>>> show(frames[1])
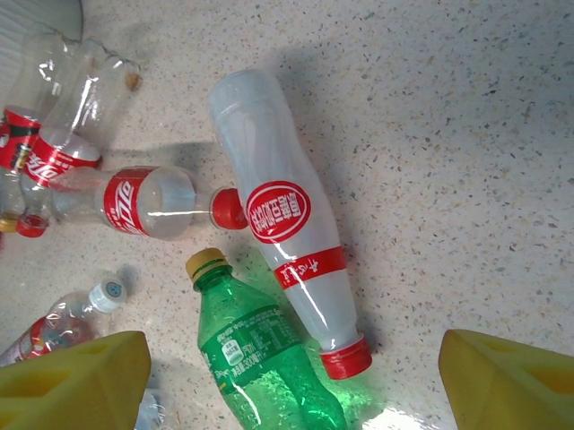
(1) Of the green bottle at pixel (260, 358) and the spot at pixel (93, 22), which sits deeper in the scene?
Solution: The spot at pixel (93, 22).
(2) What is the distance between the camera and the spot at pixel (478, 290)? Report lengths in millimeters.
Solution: 199 mm.
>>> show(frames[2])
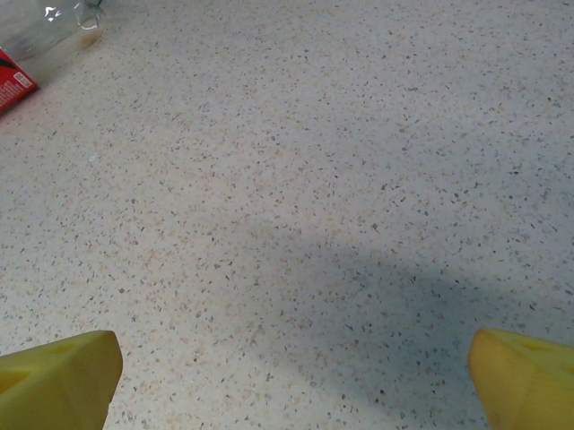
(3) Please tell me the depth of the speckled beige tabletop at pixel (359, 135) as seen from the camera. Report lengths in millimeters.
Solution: 272 mm.
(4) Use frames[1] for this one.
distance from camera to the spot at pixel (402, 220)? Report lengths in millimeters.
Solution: 224 mm.
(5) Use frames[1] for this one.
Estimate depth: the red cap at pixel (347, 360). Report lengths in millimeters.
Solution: 206 mm.
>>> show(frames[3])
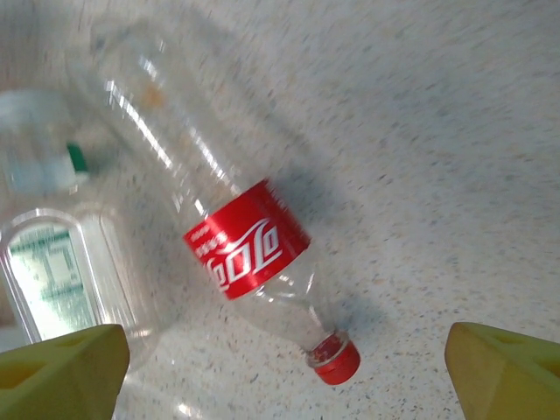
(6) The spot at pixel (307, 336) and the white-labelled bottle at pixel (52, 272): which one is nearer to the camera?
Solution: The white-labelled bottle at pixel (52, 272).
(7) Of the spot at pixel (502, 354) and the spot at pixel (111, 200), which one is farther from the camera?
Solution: The spot at pixel (111, 200).
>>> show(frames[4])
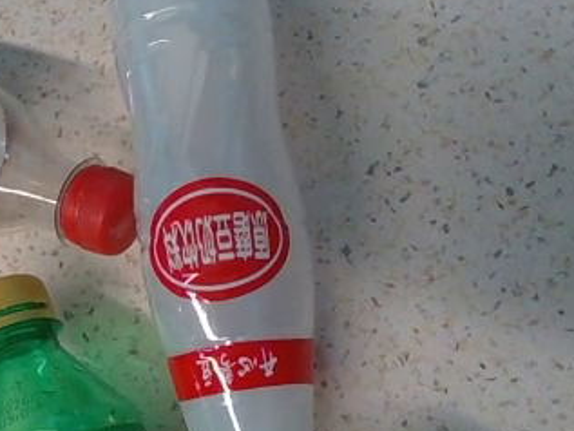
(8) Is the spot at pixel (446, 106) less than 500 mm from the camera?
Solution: Yes.
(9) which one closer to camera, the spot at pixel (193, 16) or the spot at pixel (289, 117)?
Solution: The spot at pixel (193, 16).
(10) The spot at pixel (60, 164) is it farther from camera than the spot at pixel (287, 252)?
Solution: Yes.
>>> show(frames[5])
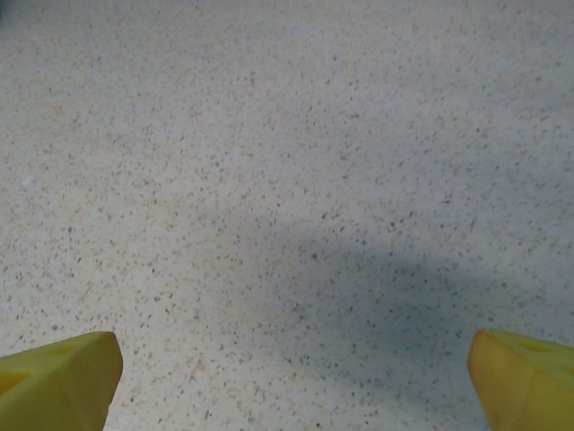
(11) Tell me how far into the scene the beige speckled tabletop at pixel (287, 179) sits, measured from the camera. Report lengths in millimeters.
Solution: 270 mm.
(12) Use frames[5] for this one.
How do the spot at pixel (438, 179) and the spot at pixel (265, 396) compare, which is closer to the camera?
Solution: The spot at pixel (265, 396).
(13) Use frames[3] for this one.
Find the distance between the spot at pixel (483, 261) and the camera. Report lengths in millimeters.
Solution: 258 mm.
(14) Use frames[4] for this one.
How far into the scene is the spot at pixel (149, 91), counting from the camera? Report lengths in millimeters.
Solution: 225 mm.
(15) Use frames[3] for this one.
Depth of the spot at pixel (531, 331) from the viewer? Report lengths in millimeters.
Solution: 263 mm.
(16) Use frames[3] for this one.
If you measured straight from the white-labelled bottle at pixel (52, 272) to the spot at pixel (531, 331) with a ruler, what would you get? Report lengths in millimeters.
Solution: 329 mm.
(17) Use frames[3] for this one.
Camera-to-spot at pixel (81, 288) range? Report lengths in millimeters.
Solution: 174 mm.
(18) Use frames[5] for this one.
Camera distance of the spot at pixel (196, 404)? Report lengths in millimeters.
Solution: 204 mm.
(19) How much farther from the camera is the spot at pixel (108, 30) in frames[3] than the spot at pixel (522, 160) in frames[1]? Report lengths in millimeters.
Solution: 36 mm.
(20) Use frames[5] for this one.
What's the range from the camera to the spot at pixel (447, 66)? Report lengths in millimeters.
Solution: 309 mm.
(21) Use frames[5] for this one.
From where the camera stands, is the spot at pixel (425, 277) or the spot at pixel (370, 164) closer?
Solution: The spot at pixel (425, 277).
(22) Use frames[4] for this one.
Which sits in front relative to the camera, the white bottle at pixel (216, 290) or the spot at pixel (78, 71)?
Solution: The white bottle at pixel (216, 290).
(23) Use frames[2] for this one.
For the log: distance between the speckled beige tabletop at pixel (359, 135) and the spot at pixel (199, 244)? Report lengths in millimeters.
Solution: 147 mm.
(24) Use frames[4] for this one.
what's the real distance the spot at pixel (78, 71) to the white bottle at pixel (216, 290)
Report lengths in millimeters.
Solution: 144 mm.
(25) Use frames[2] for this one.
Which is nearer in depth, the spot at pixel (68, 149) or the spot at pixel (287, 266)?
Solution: The spot at pixel (287, 266).
